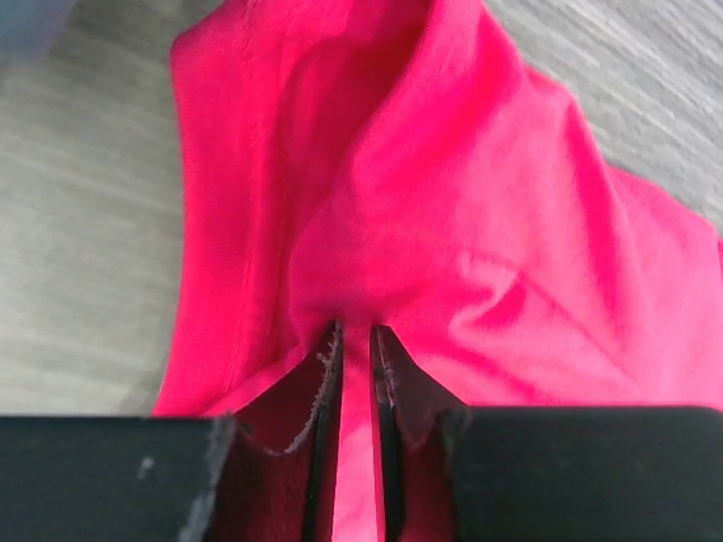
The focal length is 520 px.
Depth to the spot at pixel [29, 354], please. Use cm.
I'd say 13.5 centimeters.

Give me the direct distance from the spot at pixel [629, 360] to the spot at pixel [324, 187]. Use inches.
About 4.8 inches, straight-line.

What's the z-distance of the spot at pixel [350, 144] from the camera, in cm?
Close to 12.8 centimeters.

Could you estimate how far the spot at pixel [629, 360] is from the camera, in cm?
Roughly 17.5 centimeters from the viewpoint.

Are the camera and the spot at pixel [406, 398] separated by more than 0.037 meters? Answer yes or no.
yes

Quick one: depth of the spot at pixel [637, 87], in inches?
It's about 6.4 inches away.

